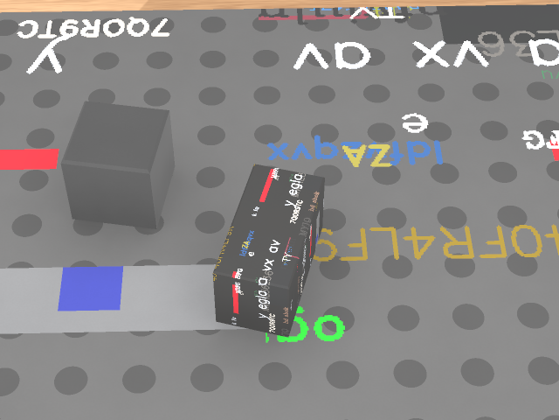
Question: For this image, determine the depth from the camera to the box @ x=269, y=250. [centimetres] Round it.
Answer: ~51 cm.

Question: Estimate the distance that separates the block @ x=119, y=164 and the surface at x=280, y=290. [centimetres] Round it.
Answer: ~10 cm.

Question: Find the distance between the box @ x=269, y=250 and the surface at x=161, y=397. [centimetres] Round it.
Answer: ~8 cm.

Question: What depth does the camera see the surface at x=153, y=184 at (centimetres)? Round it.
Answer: ~55 cm.

